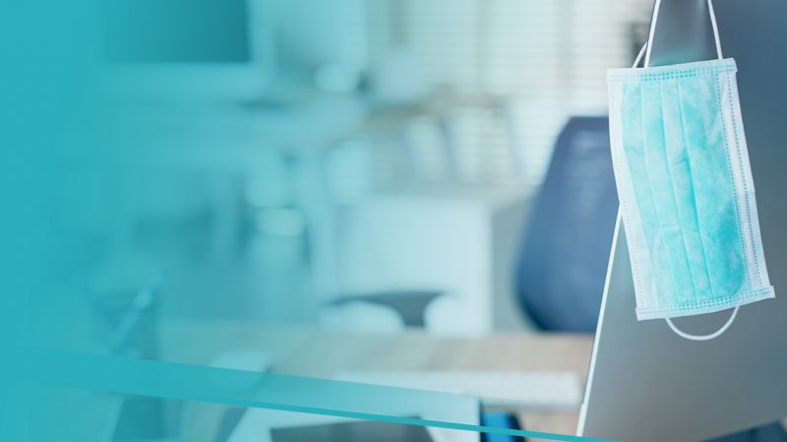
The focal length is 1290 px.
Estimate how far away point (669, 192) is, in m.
1.354
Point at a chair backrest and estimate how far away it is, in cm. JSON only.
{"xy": [571, 231], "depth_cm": 284.2}
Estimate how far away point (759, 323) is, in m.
1.433
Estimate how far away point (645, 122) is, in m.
1.348
